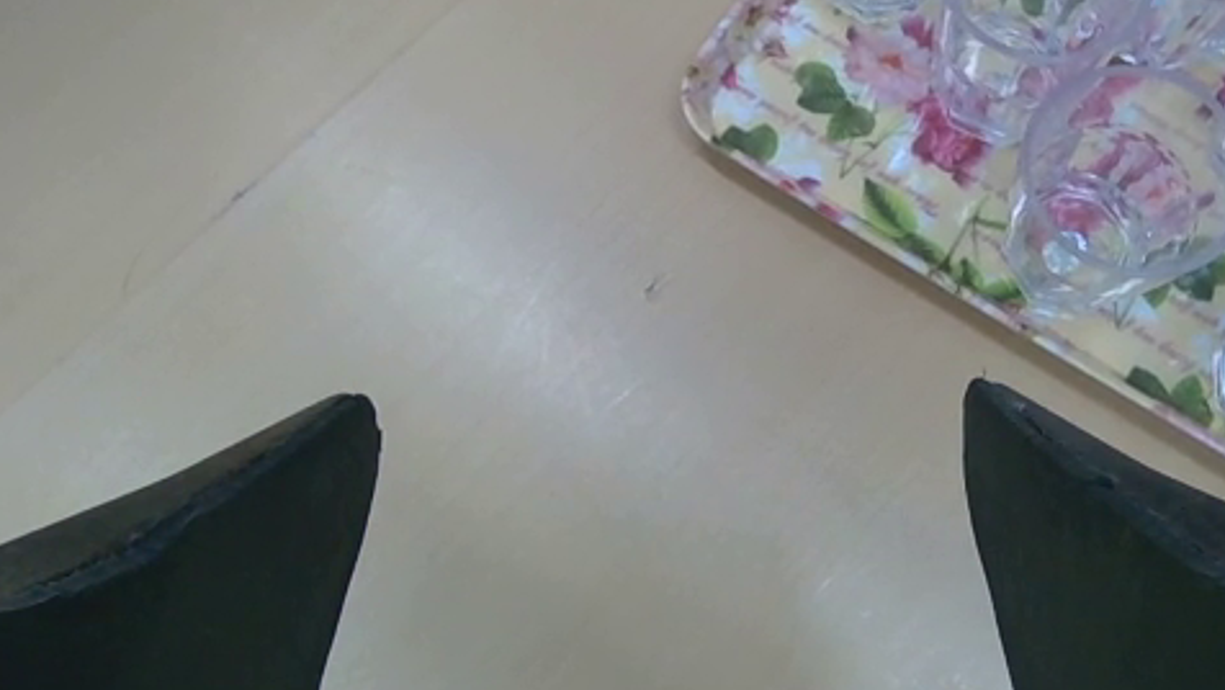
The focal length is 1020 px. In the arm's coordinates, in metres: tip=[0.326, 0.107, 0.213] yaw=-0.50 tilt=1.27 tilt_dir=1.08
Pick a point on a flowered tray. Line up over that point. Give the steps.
Flowered tray: pixel (814, 99)
Going straight down, the gripper lands at: (701, 570)
Error right in the image ≈ 0.042 m
Error up in the image ≈ 0.164 m
Image right, in the arm's axes = (cos(yaw), sin(yaw)) = (cos(-0.50), sin(-0.50)) = (0.878, -0.479)
Image up, in the arm's axes = (-sin(yaw), cos(yaw)) = (0.479, 0.878)
Move = error right * image right + error up * image up = 0.042 * (0.878, -0.479) + 0.164 * (0.479, 0.878) = (0.115, 0.124) m
New position = tip + move = (0.326, 0.107) + (0.115, 0.124) = (0.441, 0.231) m
Length of the move = sqrt(0.115^2 + 0.124^2) = 0.169 m
Lined up already (within 0.02 m)? 0.169 >= 0.02, so no
